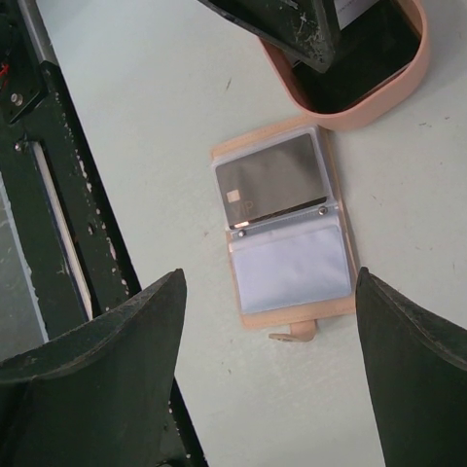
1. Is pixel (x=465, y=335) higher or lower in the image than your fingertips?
lower
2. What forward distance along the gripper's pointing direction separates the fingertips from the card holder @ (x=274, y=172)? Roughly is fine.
6in
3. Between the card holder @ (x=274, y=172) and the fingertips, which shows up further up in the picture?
the card holder @ (x=274, y=172)
